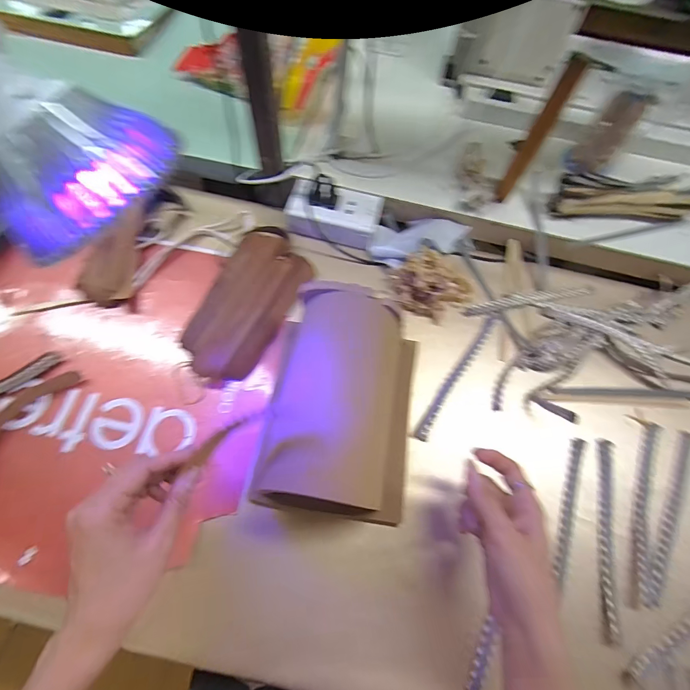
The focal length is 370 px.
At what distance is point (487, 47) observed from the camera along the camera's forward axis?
0.579m

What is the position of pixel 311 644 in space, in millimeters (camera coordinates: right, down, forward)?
(-30, 275, 338)

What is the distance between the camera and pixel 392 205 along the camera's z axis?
0.529 meters

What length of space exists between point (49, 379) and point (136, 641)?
285 mm

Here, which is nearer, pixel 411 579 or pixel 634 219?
pixel 411 579

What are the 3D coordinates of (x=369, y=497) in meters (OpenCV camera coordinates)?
(0.025, 0.151, 0.365)

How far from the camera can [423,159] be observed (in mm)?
553

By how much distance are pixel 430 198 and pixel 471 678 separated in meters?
0.547

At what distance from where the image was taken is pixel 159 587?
1.097ft

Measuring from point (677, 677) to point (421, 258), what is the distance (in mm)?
479

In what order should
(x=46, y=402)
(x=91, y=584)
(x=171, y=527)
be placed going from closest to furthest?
(x=91, y=584), (x=171, y=527), (x=46, y=402)

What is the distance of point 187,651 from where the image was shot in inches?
12.58

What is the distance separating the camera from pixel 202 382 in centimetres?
43.2

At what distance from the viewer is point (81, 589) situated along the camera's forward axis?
23.7 centimetres

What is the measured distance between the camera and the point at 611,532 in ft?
1.249

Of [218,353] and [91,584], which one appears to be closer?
[91,584]

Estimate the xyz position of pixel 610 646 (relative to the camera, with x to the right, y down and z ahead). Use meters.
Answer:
(0.245, 0.278, 0.340)

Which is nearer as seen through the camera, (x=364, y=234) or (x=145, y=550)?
(x=145, y=550)

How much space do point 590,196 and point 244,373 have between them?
1.656ft

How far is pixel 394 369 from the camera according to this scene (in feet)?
1.365

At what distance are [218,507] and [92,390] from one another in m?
0.200

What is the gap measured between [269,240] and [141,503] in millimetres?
322

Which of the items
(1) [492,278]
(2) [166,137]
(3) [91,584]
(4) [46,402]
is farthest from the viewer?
(1) [492,278]
